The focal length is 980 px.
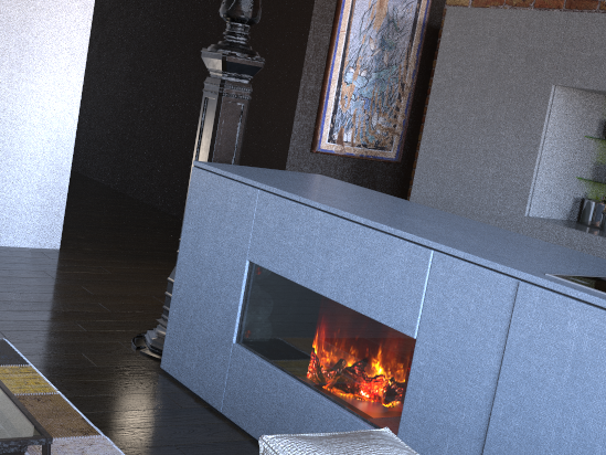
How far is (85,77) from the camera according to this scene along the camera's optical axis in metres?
9.40

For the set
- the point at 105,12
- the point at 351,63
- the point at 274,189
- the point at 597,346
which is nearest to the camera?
the point at 597,346

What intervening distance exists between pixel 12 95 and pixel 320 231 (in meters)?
2.99

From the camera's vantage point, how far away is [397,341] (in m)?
2.75

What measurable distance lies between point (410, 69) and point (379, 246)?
4.29m

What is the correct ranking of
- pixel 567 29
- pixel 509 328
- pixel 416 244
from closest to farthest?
pixel 509 328 → pixel 416 244 → pixel 567 29

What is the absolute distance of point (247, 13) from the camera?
3902mm

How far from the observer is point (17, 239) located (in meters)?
5.59

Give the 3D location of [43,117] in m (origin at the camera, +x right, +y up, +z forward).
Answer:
(-1.48, 0.63, 5.53)

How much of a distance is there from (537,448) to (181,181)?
224 inches

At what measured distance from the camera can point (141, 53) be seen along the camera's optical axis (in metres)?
8.43

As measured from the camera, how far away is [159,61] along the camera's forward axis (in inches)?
321

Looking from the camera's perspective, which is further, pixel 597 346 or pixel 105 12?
pixel 105 12

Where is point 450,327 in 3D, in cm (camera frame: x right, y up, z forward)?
(38, -26, 256)

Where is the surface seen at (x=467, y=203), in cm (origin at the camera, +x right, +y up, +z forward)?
(95, 14, 574)

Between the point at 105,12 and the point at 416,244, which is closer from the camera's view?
the point at 416,244

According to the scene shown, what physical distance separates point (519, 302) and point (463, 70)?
3.65 metres

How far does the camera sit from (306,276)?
3082mm

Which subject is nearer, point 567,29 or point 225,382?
point 225,382

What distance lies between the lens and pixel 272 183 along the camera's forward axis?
11.0ft

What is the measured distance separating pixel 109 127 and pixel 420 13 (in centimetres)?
333

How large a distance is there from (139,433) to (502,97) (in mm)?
3238

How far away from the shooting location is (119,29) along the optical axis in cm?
883
